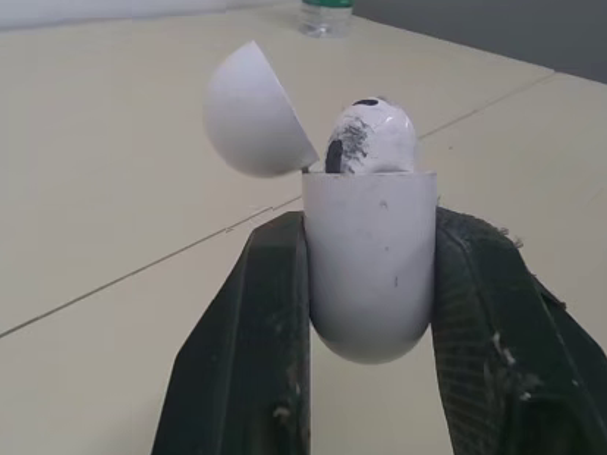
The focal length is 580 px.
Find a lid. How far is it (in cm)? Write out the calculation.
Pixel: (252, 124)
Edges: (221, 65), (277, 174)
Size in pixels = √((277 − 221)² + (174 − 65)²) = 123 px
True size ≈ 2.0 cm
Depth = focal length × true size ÷ size in pixels = 580 × 2.0 ÷ 123 = 9.4 cm
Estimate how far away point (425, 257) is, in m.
0.081
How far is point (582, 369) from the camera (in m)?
0.063
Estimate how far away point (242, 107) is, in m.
0.088
